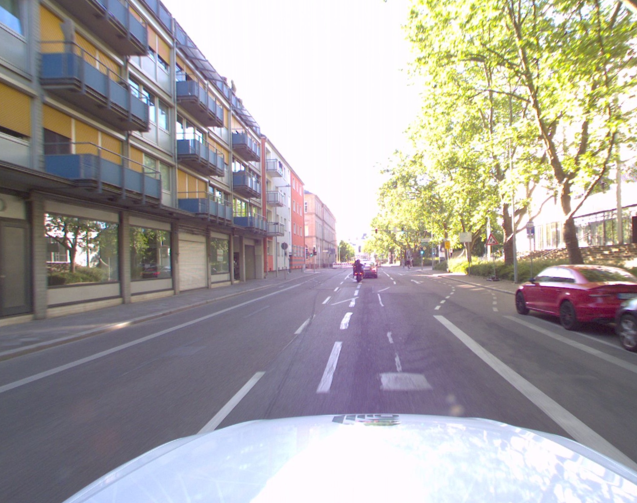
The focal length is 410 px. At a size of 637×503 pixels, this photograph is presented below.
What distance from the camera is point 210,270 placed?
24.0 meters

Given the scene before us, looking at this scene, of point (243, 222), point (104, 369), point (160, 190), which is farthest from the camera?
point (243, 222)

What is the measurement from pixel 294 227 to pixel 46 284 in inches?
1551

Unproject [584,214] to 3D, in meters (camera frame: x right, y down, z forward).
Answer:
(26.54, -3.61, 38.01)

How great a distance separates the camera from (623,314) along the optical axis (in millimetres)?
6593

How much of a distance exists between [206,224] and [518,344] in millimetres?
19388

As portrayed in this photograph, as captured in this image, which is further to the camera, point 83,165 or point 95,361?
point 83,165

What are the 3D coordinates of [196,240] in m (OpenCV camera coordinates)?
(-6.33, -0.58, 22.57)

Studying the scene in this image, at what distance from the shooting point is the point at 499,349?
661 centimetres

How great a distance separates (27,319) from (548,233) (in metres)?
49.6

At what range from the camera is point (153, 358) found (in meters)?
7.14

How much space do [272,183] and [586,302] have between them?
33.9 m

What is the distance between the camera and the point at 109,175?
12.7 meters

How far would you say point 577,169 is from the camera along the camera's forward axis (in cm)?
1667

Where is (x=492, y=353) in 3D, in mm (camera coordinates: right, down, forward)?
(2801, 1619, 6232)

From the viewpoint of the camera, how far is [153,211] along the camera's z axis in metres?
17.3

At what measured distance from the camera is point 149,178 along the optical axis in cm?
1500

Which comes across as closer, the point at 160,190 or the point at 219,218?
the point at 160,190

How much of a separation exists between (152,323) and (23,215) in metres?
4.28

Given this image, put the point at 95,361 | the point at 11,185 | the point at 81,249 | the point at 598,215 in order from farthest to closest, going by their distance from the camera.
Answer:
the point at 598,215
the point at 81,249
the point at 11,185
the point at 95,361

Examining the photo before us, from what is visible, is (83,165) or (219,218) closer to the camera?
(83,165)

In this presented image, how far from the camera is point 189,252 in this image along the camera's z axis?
21649 millimetres

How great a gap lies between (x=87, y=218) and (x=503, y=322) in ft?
42.8
